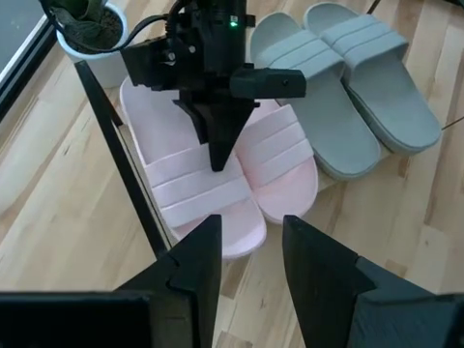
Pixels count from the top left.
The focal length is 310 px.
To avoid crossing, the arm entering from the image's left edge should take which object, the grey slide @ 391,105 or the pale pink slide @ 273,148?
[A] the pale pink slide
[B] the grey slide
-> A
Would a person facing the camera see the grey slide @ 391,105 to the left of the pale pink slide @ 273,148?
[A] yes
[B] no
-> A
